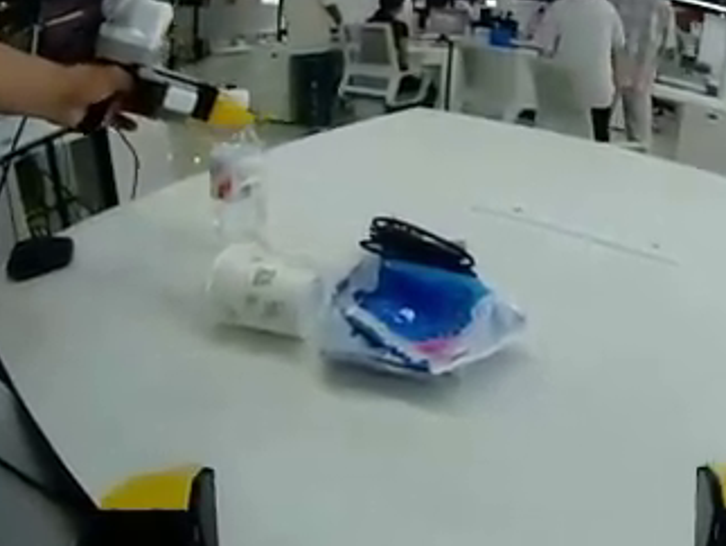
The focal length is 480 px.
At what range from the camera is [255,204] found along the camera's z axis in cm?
51.0

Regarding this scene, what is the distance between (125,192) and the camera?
191.1 centimetres

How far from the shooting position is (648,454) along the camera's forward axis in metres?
0.26

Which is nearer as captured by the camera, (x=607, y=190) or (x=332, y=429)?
(x=332, y=429)

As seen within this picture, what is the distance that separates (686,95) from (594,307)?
289.6 centimetres

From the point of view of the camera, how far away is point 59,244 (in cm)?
51.5

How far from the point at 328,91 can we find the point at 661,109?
8.706 feet

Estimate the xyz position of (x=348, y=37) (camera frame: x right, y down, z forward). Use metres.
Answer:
(-0.158, -1.647, 3.073)

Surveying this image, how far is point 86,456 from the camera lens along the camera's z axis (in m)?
0.28

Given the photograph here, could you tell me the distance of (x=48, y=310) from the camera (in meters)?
0.43

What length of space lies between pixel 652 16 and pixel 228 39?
15.985ft

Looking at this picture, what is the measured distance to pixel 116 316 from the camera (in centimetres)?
42.2

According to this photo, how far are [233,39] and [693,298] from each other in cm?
601.9

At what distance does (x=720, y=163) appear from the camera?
92.64 inches

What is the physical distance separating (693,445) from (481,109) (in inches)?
113.53

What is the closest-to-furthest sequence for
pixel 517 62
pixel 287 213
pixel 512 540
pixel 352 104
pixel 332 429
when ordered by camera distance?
pixel 512 540 → pixel 332 429 → pixel 287 213 → pixel 517 62 → pixel 352 104

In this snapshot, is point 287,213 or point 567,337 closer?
point 567,337

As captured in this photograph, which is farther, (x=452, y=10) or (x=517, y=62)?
(x=452, y=10)

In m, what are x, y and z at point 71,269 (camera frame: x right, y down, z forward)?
(-0.361, -0.003, 0.504)

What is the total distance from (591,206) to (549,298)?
29.6 centimetres

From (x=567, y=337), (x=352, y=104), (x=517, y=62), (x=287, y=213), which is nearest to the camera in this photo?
(x=567, y=337)

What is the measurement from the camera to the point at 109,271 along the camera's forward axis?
496 millimetres

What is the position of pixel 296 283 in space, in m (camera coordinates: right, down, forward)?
(-0.052, 0.008, 0.372)
